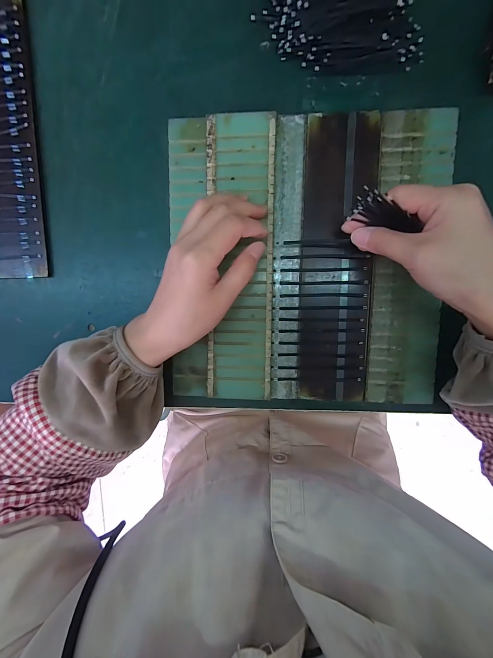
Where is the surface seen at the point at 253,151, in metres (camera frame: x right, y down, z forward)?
(0.007, -0.163, 0.248)

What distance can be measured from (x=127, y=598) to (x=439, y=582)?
0.195m

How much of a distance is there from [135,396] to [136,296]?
0.102 m

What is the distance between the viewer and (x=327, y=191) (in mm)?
252

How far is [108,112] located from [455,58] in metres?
0.324

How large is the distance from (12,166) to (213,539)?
0.385 metres

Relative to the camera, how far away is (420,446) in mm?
1005

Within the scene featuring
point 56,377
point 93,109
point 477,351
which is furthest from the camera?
point 93,109

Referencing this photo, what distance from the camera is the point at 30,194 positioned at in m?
0.272

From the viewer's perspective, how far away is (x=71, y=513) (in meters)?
0.233

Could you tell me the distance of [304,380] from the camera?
274mm

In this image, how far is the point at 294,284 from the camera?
0.264m

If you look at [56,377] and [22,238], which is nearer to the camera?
[56,377]

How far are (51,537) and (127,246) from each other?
0.831 feet

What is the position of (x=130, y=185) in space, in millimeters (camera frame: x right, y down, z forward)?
(-116, -144, 270)

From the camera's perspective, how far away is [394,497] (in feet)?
0.773

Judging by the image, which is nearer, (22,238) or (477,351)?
(477,351)

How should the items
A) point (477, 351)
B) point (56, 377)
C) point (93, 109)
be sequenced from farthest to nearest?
point (93, 109), point (56, 377), point (477, 351)

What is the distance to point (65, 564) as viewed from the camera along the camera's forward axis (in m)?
0.202

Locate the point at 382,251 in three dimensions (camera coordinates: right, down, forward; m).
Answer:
(0.107, -0.061, 0.213)

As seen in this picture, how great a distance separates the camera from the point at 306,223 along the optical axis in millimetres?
257

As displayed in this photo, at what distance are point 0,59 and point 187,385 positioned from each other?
1.195 ft
